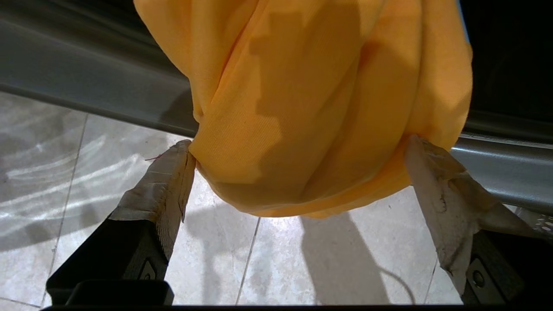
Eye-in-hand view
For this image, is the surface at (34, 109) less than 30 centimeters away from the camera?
nope
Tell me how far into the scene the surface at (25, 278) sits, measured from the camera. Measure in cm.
49.2 centimeters
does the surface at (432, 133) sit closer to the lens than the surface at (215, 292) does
yep
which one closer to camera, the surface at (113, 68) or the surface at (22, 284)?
the surface at (113, 68)
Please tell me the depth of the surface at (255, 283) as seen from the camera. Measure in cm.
50.3 centimeters
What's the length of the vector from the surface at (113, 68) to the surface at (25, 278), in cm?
56.5 centimeters
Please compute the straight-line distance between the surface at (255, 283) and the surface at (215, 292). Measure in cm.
7.5 centimeters
